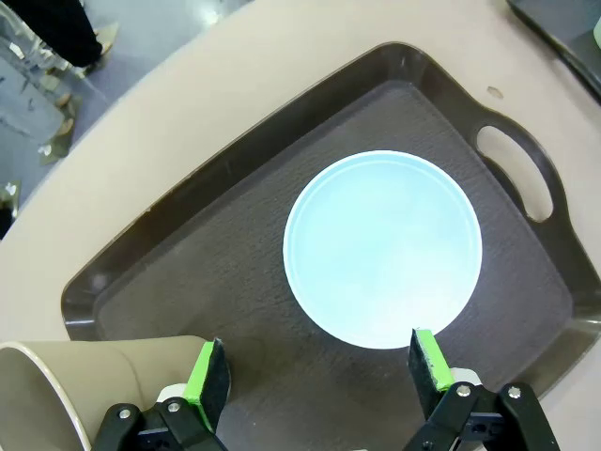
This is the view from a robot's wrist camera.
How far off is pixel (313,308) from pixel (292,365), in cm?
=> ~7.5 centimetres
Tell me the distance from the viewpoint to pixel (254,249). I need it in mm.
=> ~253 millimetres
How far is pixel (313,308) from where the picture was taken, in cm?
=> ~18.5 centimetres
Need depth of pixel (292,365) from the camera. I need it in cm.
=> ~23.4 centimetres
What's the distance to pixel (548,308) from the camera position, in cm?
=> ~20.7 centimetres
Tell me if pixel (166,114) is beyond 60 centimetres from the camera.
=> no
